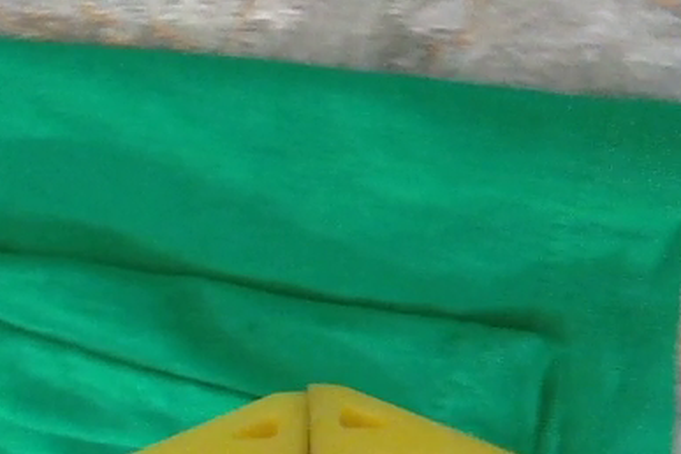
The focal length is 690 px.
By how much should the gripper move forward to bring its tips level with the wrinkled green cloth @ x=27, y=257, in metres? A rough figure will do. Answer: 0.05m
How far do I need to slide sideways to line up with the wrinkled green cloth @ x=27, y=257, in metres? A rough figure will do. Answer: left by 0.06m
